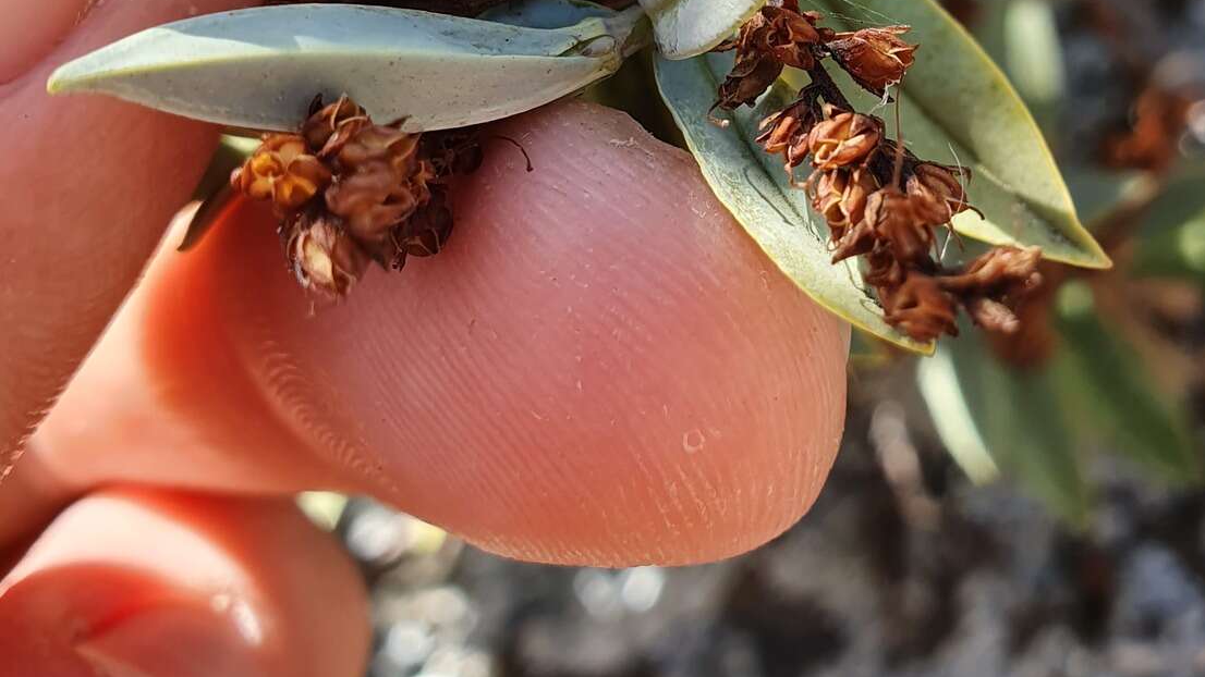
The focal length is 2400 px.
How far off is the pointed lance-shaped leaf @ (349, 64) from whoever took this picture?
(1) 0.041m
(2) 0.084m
(2)
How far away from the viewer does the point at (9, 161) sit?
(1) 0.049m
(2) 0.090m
(2)
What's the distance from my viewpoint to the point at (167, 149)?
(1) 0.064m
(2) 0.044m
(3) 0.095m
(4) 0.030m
(3)
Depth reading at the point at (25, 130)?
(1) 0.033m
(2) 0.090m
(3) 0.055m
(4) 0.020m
(2)
